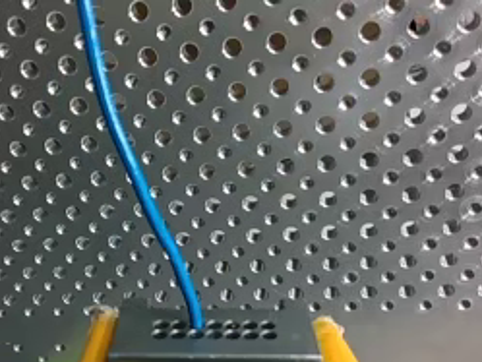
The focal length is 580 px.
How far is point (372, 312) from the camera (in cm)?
33.5
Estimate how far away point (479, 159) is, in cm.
27.7
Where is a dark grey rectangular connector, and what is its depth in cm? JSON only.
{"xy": [252, 355], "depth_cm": 10.9}
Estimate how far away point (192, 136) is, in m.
0.29
